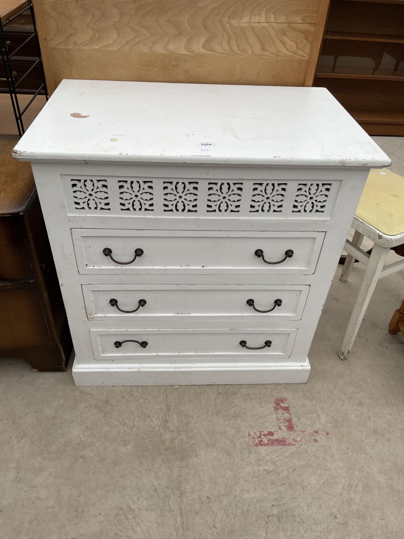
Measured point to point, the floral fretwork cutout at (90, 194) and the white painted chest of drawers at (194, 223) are 0.24 metres apart.
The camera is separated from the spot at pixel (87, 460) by 1.40 metres.
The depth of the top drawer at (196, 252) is 1.33 metres.
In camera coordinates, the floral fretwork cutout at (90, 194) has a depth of 1.23 metres.
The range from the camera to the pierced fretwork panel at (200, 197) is 1.24 metres.
